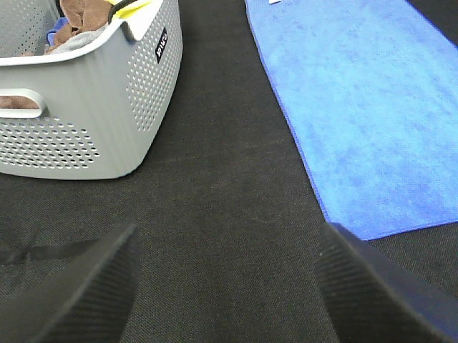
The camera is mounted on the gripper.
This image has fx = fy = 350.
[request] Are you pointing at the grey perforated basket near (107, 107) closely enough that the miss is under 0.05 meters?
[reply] No
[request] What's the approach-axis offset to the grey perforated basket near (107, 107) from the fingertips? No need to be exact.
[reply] 27 centimeters
